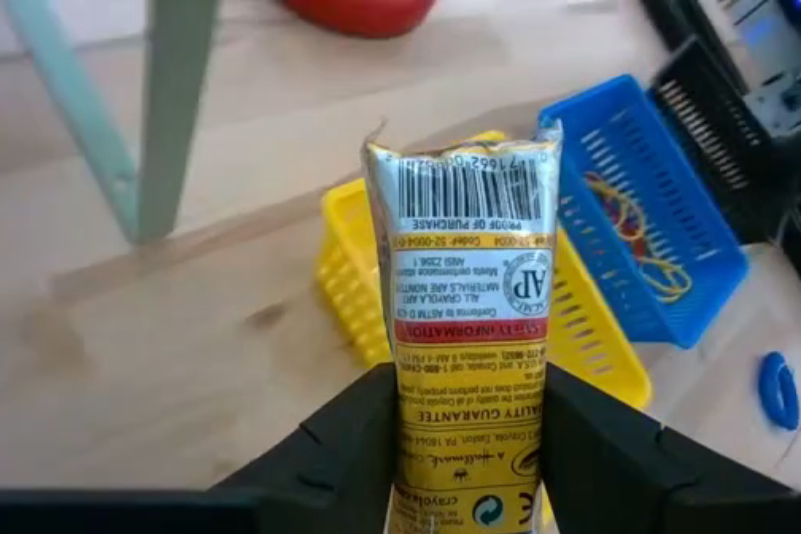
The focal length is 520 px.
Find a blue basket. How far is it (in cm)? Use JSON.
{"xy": [622, 145], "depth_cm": 35.2}
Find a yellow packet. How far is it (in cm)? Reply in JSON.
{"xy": [463, 197], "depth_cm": 8.6}
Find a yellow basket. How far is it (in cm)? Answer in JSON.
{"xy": [590, 347], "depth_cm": 25.8}
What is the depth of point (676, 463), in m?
0.064
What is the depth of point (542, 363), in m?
0.089
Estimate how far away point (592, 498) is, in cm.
7.7
